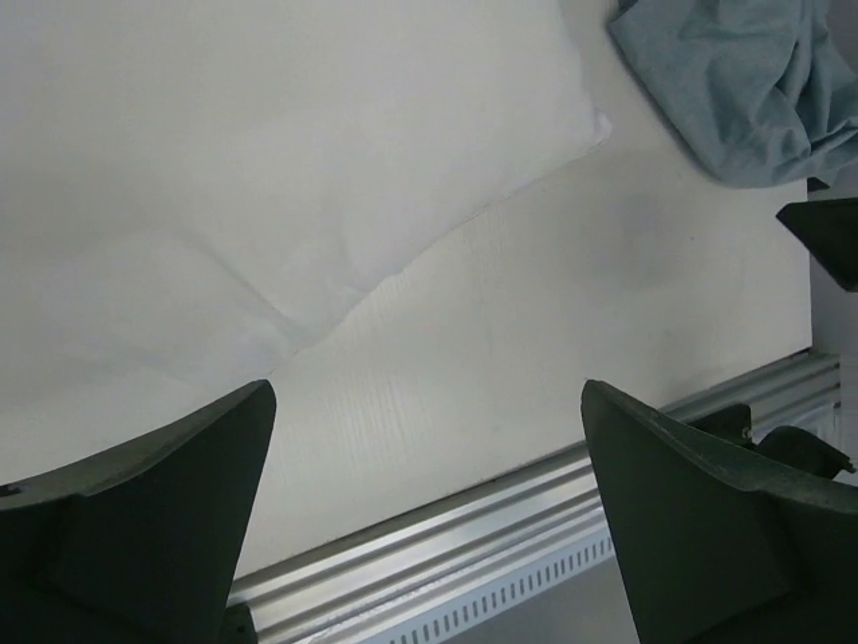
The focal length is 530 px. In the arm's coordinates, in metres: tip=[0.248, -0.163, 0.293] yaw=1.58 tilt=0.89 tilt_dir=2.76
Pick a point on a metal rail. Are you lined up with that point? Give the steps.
Metal rail: pixel (536, 530)
Where the gripper would land if it went straight down: (266, 327)
Error right in the image ≈ 0.261 m
Error up in the image ≈ -0.217 m
Image right, in the arm's axes = (cos(yaw), sin(yaw)) = (cos(1.58), sin(1.58)) = (-0.009, 1.000)
Image up, in the arm's axes = (-sin(yaw), cos(yaw)) = (-1.000, -0.009)
Move = error right × image right + error up × image up = 0.261 × (-0.009, 1.000) + (-0.217) × (-1.000, -0.009) = (0.215, 0.263) m
Goal = tip + move = (0.248, -0.163) + (0.215, 0.263) = (0.463, 0.100) m
Distance to move = √(0.215² + 0.263²) = 0.340 m
Lined up (within 0.02 m)? 0.340 ≥ 0.02, so no
